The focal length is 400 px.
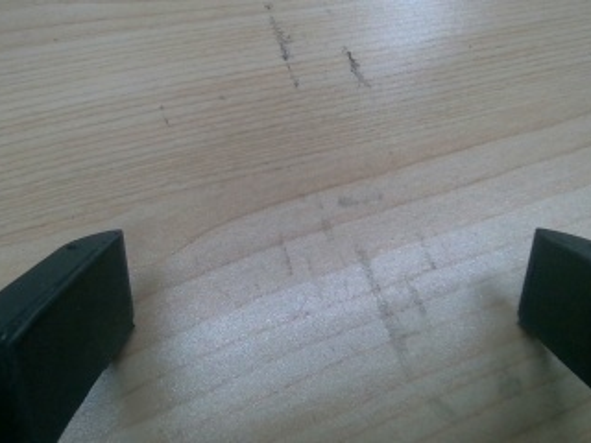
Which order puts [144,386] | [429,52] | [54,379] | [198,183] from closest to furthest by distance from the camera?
[54,379] < [144,386] < [198,183] < [429,52]

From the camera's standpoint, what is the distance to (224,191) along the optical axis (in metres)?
0.11

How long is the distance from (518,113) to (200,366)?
11.9 cm

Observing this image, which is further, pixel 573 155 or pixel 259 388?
pixel 573 155

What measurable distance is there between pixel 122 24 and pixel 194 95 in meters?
0.04

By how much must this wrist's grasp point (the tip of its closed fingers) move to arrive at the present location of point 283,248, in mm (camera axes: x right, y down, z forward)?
(-9, 0, -8)

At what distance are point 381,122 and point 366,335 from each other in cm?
6.5

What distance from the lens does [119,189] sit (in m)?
0.11

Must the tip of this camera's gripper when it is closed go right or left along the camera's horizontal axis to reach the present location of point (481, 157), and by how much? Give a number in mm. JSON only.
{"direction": "right", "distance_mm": 48}

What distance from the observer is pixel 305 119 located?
124 millimetres

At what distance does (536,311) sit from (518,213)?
36 millimetres

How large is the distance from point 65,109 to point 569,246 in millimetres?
139

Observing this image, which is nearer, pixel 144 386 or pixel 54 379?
pixel 54 379

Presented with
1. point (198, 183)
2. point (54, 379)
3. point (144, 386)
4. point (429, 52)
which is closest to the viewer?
point (54, 379)

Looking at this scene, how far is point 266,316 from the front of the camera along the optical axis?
0.10m

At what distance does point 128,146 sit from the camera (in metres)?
0.12

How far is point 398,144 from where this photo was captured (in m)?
0.12

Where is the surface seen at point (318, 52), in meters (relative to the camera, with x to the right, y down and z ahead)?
(0.008, -0.058, 0.137)

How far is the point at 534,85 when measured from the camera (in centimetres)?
13.2

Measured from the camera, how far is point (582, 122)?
0.13 m

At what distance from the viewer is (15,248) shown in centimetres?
10.4

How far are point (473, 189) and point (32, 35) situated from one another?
15.6cm

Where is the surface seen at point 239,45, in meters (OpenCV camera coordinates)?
(-0.020, -0.061, 0.137)

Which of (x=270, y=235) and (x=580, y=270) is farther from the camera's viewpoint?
(x=270, y=235)

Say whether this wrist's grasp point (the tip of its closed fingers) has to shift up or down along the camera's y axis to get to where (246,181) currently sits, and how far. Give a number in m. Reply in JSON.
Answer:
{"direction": "up", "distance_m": 0.019}

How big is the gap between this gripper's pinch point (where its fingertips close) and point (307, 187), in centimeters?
1.7

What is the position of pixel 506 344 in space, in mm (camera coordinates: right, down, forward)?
(50, 29, 96)
